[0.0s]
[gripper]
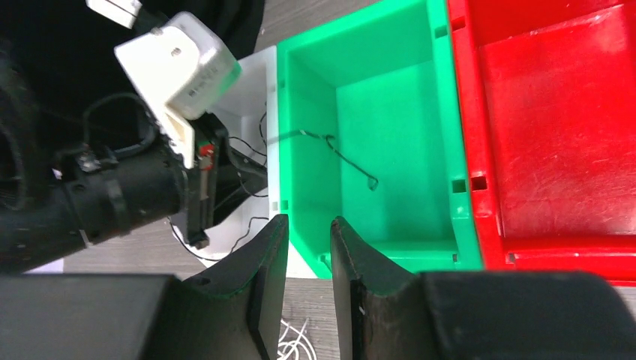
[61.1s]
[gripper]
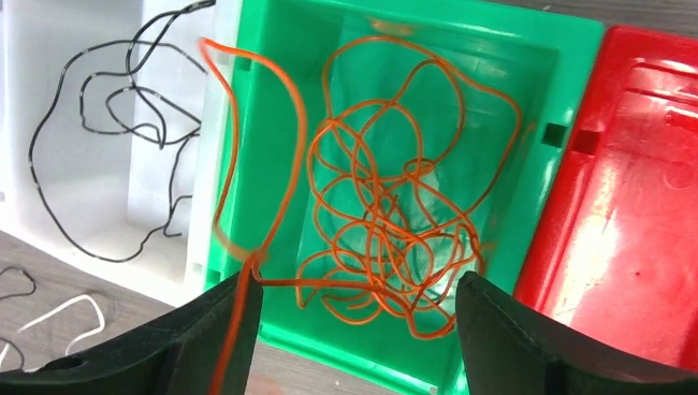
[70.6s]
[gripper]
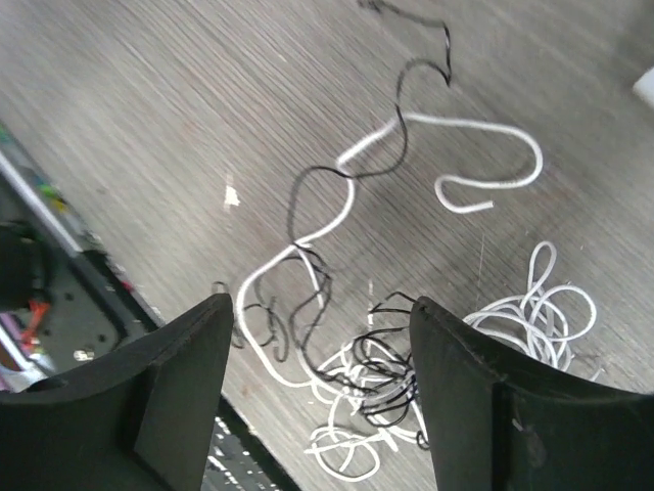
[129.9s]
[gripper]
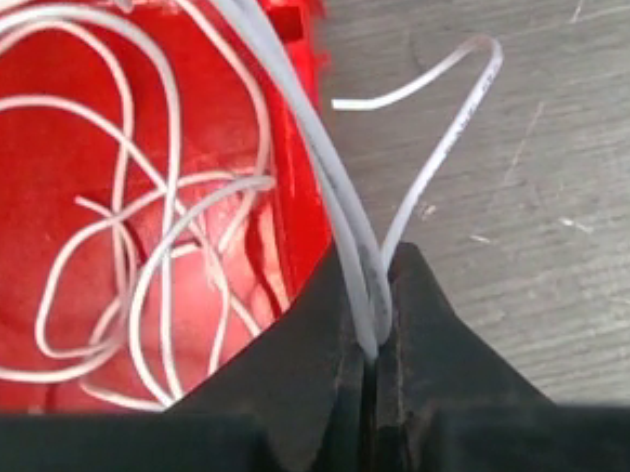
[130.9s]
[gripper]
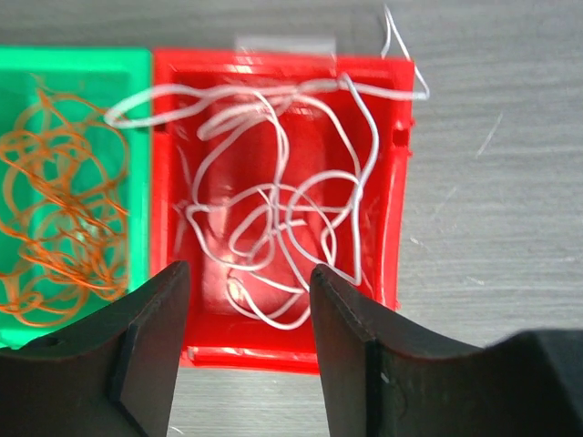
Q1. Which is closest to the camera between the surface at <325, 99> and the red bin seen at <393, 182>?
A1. the red bin seen at <393, 182>

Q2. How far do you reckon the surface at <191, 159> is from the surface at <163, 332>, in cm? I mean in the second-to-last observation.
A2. 5 cm

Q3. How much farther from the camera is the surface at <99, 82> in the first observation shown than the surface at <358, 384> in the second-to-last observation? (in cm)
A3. 19 cm

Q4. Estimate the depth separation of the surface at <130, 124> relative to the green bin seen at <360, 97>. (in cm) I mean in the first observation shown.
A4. 5 cm

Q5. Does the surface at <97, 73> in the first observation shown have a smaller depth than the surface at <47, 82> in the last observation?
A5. no

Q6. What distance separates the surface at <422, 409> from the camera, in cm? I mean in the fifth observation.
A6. 6 cm

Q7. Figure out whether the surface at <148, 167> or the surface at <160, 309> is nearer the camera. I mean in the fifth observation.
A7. the surface at <160, 309>

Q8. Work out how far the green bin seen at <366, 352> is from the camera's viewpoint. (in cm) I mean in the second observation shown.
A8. 22 cm

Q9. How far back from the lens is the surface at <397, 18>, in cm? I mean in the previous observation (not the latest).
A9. 27 cm

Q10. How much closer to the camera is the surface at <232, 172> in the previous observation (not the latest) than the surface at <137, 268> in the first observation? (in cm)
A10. 18 cm

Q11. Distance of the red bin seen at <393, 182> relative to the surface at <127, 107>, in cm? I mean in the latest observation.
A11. 13 cm

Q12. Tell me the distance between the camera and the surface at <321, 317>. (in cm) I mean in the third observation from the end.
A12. 25 cm

